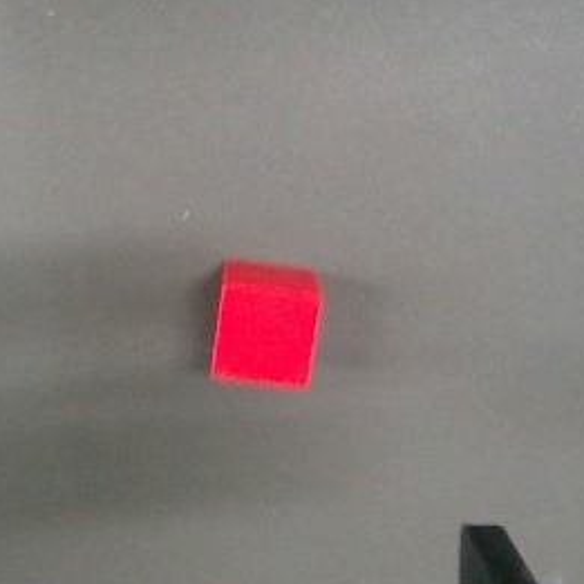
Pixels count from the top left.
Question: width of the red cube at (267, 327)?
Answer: Roughly 3.7cm.

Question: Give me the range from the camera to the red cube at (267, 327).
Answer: Looks like 30.3cm.

